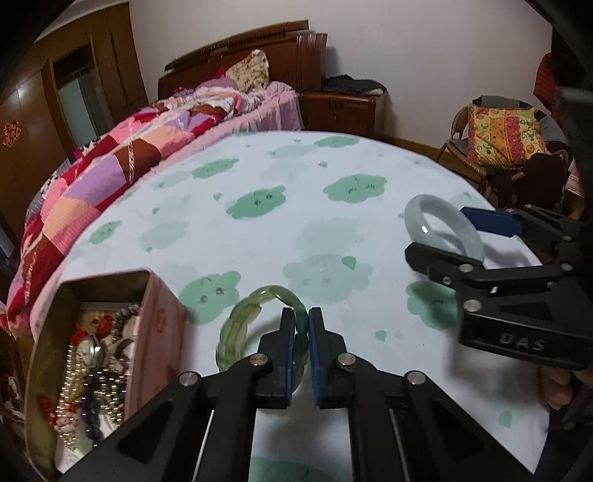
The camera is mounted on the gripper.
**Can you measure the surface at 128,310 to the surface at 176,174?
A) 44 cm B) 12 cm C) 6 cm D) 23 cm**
D

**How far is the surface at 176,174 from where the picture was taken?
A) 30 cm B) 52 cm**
A

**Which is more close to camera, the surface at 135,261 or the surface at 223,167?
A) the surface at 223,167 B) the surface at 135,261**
B

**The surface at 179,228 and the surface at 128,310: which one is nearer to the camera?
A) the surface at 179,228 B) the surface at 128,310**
B

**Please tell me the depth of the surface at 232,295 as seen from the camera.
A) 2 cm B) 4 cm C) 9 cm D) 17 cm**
D

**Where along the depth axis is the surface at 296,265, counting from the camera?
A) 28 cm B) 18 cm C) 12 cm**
B

